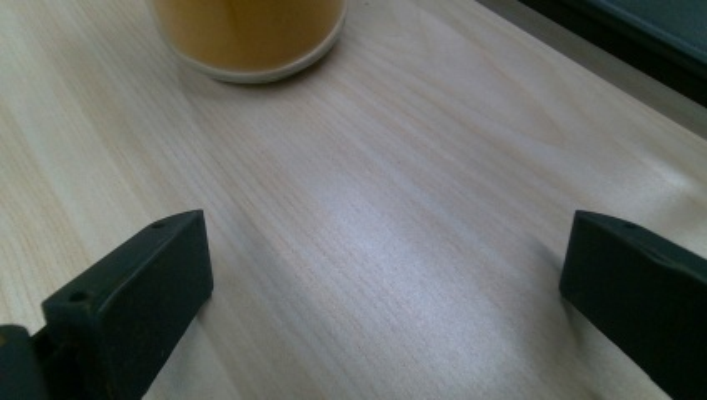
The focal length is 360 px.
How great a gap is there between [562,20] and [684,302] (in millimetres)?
188

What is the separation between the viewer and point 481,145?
17.0 centimetres

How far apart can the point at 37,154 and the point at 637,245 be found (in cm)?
23.0

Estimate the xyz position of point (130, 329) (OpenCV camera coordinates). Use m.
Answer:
(-0.042, 0.024, 0.068)

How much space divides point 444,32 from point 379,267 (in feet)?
0.466

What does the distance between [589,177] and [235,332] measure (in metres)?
0.164

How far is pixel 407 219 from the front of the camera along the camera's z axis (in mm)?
153

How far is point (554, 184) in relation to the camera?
161 mm

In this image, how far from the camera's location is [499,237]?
15.0 centimetres

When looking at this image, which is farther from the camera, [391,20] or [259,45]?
[391,20]

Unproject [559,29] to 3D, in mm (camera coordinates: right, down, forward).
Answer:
(118, -98, 206)

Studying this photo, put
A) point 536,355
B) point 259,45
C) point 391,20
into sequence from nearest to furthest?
point 536,355 < point 259,45 < point 391,20

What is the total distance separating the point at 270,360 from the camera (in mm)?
128

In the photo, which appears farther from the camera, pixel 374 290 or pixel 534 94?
pixel 534 94

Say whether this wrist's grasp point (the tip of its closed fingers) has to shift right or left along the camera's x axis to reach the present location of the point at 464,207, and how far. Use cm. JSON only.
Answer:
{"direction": "right", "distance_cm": 3.9}

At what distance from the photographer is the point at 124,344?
0.217 feet

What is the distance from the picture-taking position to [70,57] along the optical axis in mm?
196

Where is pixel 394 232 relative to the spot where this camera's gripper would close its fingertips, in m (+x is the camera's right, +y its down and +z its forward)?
(0.008, 0.007, 0.038)

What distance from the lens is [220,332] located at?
0.433ft

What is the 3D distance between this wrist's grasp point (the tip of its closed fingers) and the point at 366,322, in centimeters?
4.5

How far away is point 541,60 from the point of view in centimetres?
19.5

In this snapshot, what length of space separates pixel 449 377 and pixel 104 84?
21.3 cm

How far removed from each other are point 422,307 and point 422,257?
0.065ft

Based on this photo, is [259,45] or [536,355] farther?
[259,45]

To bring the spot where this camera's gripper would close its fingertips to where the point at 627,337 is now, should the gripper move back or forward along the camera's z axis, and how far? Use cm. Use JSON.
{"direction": "back", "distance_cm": 3.0}

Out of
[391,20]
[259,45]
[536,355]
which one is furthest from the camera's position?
[391,20]

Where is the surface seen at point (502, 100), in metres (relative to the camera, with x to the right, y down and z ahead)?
(0.076, -0.050, 0.182)
